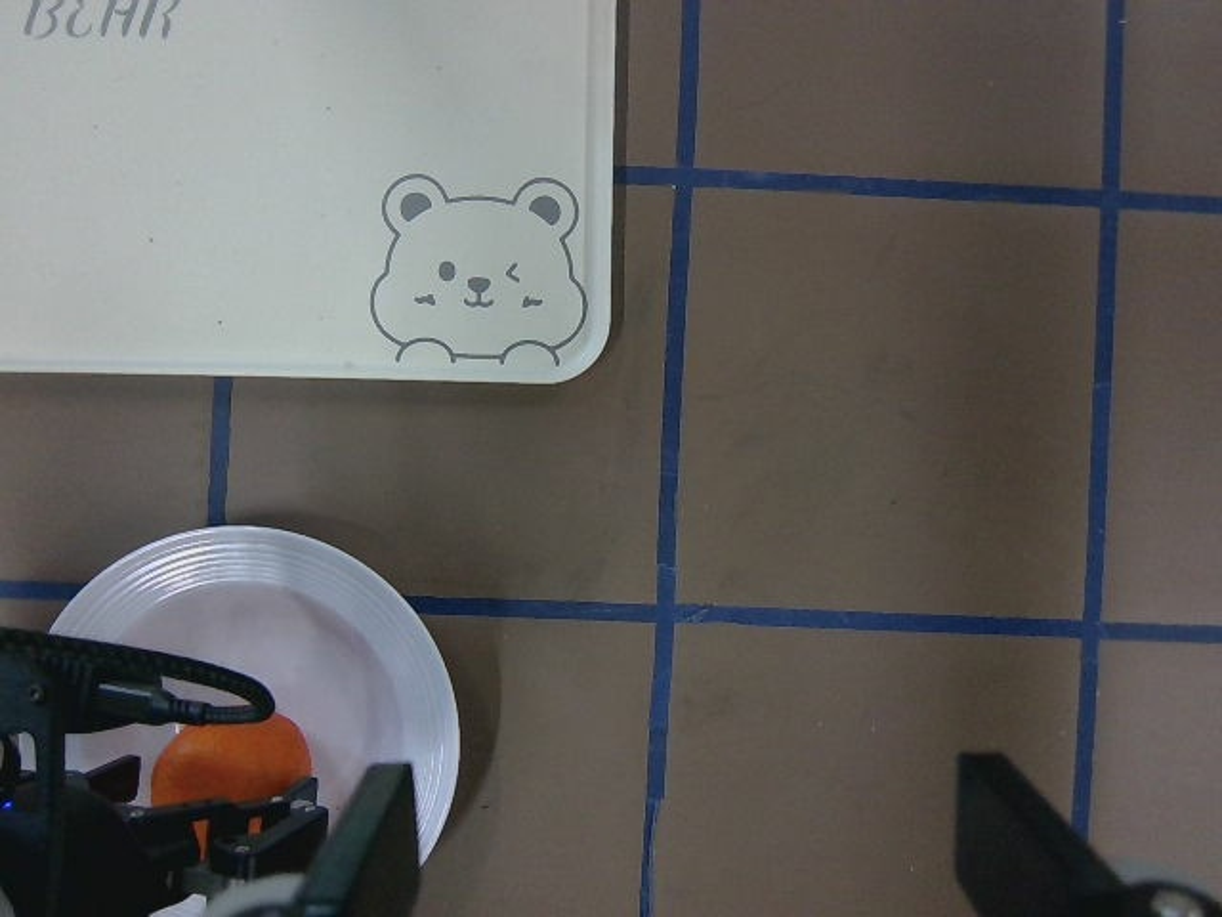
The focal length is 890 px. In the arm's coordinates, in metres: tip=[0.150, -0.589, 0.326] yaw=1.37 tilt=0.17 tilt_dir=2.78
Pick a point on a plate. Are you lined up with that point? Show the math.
Plate: pixel (270, 602)
Going straight down, the gripper lands at: (624, 597)
Gap right in the picture: about -0.187 m
Gap up in the picture: about 0.004 m
Picture right, in the arm's axes = (cos(yaw), sin(yaw)) = (cos(1.37), sin(1.37)) = (0.199, 0.980)
Picture up, in the arm's axes = (-sin(yaw), cos(yaw)) = (-0.980, 0.199)
Move = gap right * picture right + gap up * picture up = -0.187 * (0.199, 0.980) + 0.004 * (-0.980, 0.199) = (-0.041, -0.182) m
Target = tip + move = (0.150, -0.589) + (-0.041, -0.182) = (0.109, -0.771) m
Distance to move = sqrt((-0.041)^2 + (-0.182)^2) = 0.187 m
Lined up (within 0.02 m)? 0.187 >= 0.02, so no
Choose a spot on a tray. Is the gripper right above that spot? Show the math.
Tray: pixel (252, 186)
Going straight down, the gripper lands at: (624, 597)
Gap right in the picture: about -0.196 m
Gap up in the picture: about 0.226 m
Picture right, in the arm's axes = (cos(yaw), sin(yaw)) = (cos(1.37), sin(1.37)) = (0.199, 0.980)
Picture up, in the arm's axes = (-sin(yaw), cos(yaw)) = (-0.980, 0.199)
Move = gap right * picture right + gap up * picture up = -0.196 * (0.199, 0.980) + 0.226 * (-0.980, 0.199) = (-0.260, -0.147) m
Target = tip + move = (0.150, -0.589) + (-0.260, -0.147) = (-0.110, -0.736) m
Distance to move = sqrt((-0.260)^2 + (-0.147)^2) = 0.299 m
Lined up (within 0.02 m)? 0.299 >= 0.02, so no
